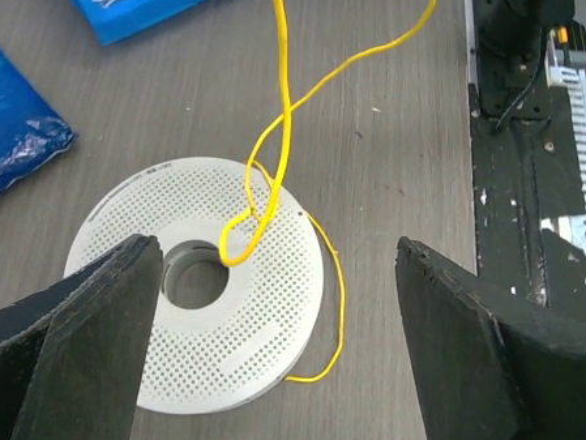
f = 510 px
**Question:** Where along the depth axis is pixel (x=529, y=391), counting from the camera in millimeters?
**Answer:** 73mm

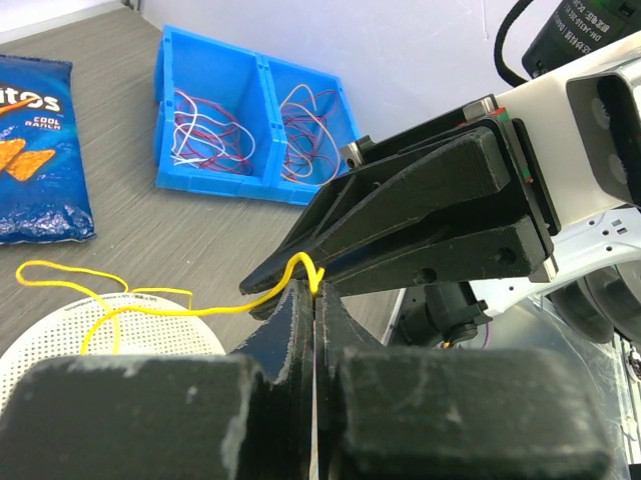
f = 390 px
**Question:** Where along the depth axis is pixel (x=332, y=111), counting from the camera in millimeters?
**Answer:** 708mm

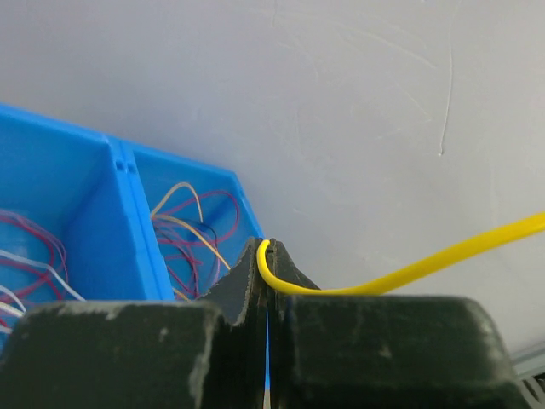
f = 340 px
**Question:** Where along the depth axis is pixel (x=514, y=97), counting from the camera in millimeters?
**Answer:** 366mm

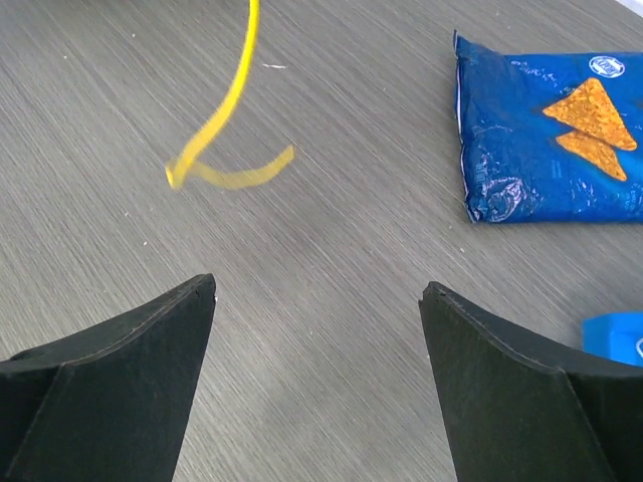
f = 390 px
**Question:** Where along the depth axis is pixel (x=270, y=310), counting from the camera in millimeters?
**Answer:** 311mm

